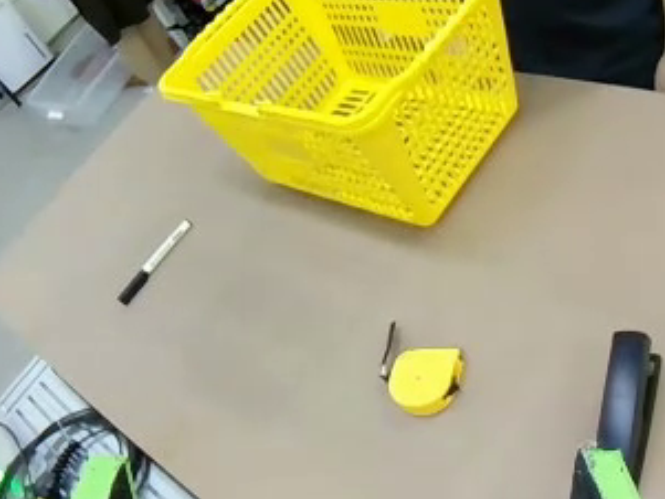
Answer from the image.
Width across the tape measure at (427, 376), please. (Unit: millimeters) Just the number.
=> 65
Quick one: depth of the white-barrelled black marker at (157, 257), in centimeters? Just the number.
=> 99.7
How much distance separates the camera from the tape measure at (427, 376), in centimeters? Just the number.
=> 67.2
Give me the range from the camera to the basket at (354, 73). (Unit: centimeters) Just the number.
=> 103.8
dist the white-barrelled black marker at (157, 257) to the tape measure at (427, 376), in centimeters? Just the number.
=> 45.6
